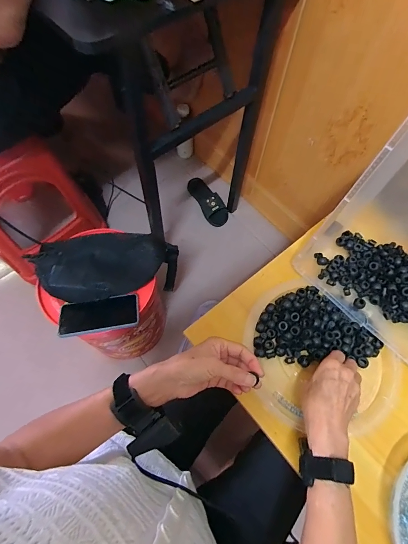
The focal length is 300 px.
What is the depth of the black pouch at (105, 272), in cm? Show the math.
Edges: (37, 279), (164, 252)
Real span across the view ≈ 28.7 cm
Span in pixels = √((164 - 37)² + (279 - 252)²) = 130 px
Depth = focal length × real span / span in pixels = 300 × 28.7 / 130 = 66.2 cm
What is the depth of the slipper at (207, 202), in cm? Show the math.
Edges: (193, 178), (223, 225)
Real span across the view ≈ 22.2 cm
Span in pixels = √((223 - 193)² + (225 - 178)²) = 56 px
Depth = focal length × real span / span in pixels = 300 × 22.2 / 56 = 118.9 cm
